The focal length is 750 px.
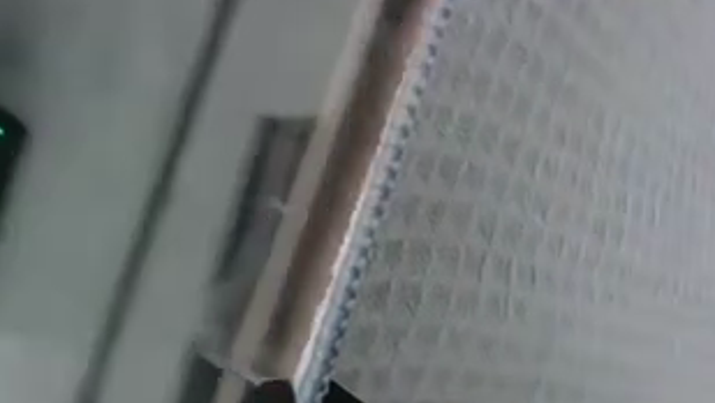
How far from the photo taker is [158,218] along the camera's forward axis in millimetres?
2135

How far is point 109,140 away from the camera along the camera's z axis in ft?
7.89

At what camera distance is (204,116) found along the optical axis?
214.9cm

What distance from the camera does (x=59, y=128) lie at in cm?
262.1

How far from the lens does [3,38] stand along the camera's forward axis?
311.6 cm

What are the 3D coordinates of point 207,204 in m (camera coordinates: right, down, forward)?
(-0.415, 0.009, 2.031)

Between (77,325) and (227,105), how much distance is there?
837mm

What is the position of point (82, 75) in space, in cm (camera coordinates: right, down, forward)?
(-98.7, -45.7, 262.0)

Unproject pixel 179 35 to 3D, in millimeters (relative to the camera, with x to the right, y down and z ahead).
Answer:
(-557, -513, 2330)

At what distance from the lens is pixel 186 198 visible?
209.5cm

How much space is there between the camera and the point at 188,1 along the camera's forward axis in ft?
7.74

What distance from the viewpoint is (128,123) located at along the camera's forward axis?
2364 millimetres

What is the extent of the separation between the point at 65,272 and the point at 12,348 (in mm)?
367

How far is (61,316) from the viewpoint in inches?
90.13
